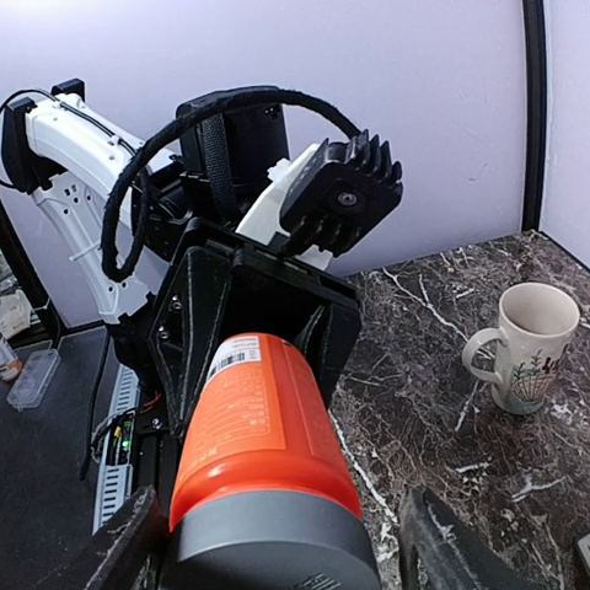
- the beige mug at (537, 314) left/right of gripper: right
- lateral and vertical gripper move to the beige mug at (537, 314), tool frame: right by 291 mm and down by 114 mm
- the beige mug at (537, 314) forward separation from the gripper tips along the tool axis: 312 mm
